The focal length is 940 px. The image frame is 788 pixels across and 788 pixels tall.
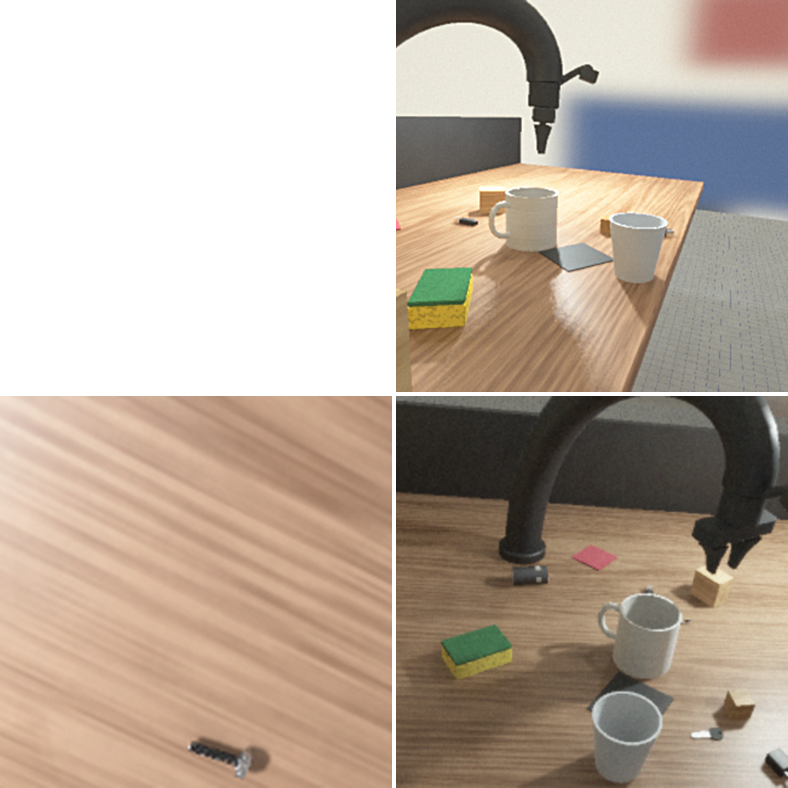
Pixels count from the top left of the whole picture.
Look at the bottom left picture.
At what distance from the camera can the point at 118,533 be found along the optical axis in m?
0.298

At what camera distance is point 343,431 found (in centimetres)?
28.4

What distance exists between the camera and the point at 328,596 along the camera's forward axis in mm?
300

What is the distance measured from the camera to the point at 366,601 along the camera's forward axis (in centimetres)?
29.9

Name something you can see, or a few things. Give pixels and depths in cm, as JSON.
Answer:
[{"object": "bolt", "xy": [223, 757], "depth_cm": 31.1}]
